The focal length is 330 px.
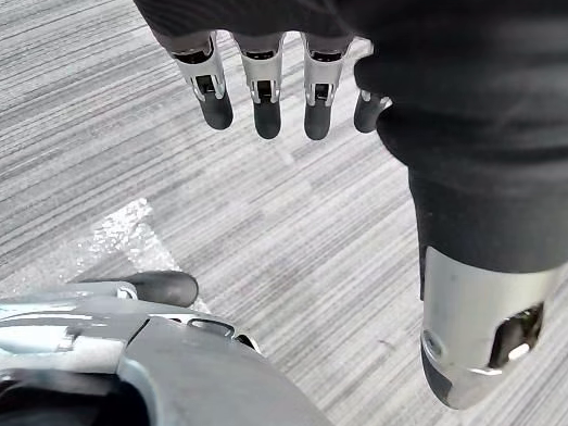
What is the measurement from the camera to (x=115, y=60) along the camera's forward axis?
0.54m

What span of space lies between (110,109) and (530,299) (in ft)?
1.94

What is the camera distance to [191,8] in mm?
86

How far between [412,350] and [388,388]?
0.09m

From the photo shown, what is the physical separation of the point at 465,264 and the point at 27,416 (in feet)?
0.52

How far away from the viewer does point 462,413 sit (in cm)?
64.3

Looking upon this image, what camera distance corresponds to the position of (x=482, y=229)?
0.205 feet

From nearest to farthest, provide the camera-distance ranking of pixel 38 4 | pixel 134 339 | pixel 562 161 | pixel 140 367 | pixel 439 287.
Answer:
pixel 562 161 < pixel 439 287 < pixel 140 367 < pixel 134 339 < pixel 38 4

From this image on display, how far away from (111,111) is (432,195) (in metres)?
0.57

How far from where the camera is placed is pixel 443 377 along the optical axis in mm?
90

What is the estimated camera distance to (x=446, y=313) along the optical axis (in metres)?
0.08

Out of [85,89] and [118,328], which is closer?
[118,328]

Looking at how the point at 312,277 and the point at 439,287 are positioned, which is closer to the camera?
the point at 439,287

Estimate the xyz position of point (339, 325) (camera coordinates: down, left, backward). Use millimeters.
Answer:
(209, -104, -604)

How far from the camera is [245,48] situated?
0.13m

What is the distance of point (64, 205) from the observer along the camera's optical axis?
1.654 ft

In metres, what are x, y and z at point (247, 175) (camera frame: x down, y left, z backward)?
(-0.065, 0.064, -0.579)

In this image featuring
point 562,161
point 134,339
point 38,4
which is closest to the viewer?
point 562,161

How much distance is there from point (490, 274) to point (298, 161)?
0.55 m

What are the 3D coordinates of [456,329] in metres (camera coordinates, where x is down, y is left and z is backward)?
(0.029, -0.043, -0.079)

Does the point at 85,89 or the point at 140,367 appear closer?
the point at 140,367

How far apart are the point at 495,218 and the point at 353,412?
0.65 m

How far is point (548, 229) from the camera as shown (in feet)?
0.19
